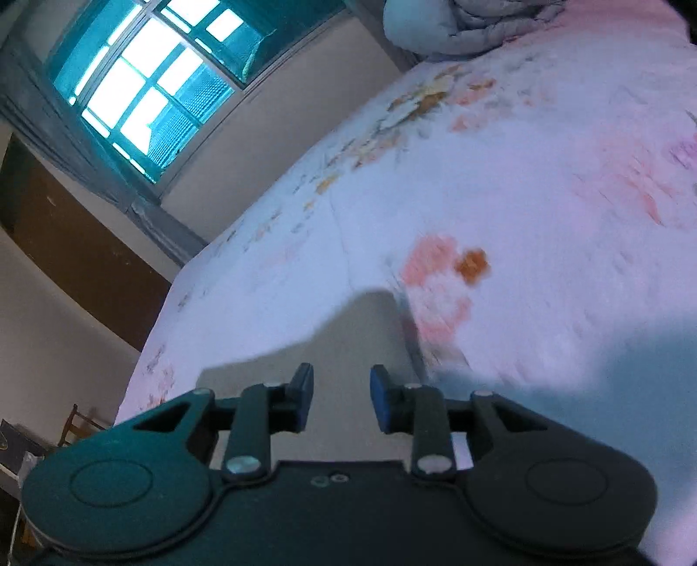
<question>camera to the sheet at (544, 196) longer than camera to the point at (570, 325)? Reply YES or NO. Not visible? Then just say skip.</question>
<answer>YES</answer>
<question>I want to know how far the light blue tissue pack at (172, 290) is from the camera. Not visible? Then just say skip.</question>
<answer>skip</answer>
